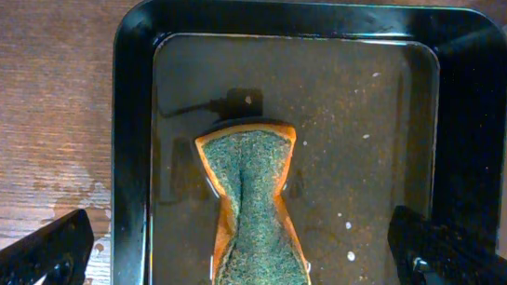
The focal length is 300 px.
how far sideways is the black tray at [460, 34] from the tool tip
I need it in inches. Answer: Right 4.6in.
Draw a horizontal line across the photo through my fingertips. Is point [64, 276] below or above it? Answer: Below.
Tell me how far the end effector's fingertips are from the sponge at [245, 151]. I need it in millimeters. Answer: Approx. 60mm.
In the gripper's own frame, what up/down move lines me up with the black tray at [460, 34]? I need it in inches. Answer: Up 1.7in.
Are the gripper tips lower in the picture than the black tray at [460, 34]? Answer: Yes.
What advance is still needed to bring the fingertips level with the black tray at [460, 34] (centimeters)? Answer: Approx. 9.2cm.
